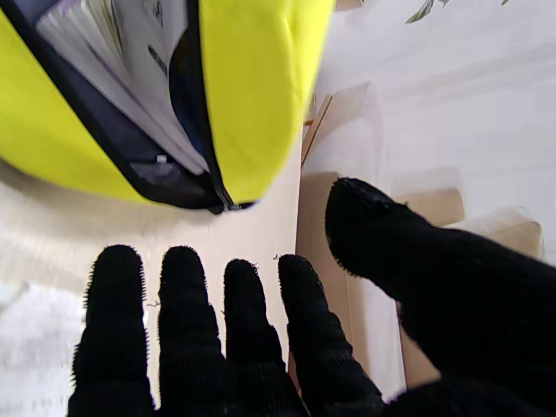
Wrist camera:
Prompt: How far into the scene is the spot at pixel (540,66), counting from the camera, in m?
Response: I'd say 0.554 metres.

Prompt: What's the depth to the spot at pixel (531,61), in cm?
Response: Looks like 56.6 centimetres.

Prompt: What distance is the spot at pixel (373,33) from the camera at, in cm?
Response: 79.3 centimetres.

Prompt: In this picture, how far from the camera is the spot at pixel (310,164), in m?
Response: Somewhere near 0.720 metres.

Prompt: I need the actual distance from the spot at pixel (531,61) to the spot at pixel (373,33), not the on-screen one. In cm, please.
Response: It's about 36.7 centimetres.

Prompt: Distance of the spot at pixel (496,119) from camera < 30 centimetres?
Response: no

